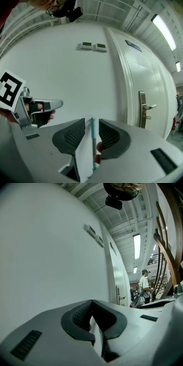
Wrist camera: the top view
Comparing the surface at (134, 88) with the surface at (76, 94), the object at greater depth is the surface at (134, 88).
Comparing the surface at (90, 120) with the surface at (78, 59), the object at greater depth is the surface at (78, 59).
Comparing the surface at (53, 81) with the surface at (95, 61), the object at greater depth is the surface at (95, 61).
